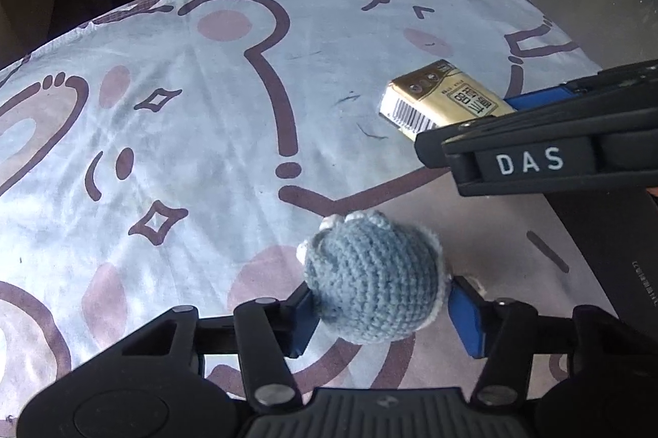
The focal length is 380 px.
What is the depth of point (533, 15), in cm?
38.2
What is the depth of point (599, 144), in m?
0.089
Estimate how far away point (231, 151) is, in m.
0.216
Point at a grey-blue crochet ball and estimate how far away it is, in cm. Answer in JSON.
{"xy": [374, 281], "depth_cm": 12.4}
